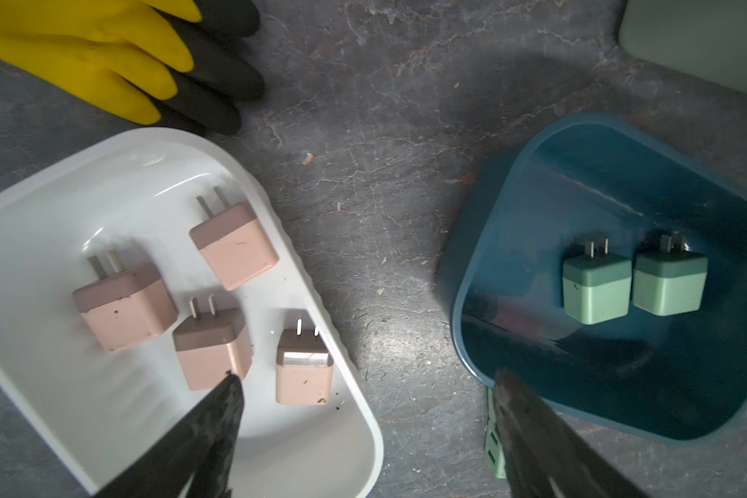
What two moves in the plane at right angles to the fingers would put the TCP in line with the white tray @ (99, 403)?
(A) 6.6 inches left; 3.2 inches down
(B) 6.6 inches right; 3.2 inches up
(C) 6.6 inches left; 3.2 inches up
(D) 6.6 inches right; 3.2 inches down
A

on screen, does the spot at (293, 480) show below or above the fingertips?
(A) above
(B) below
B

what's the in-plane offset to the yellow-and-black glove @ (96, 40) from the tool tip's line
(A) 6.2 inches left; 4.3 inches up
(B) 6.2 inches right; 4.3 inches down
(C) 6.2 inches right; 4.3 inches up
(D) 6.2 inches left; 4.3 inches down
A

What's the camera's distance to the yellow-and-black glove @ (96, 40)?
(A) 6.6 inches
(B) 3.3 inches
A

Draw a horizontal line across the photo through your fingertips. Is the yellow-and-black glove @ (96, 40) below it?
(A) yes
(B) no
B

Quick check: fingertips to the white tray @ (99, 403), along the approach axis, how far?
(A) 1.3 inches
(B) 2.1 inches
B

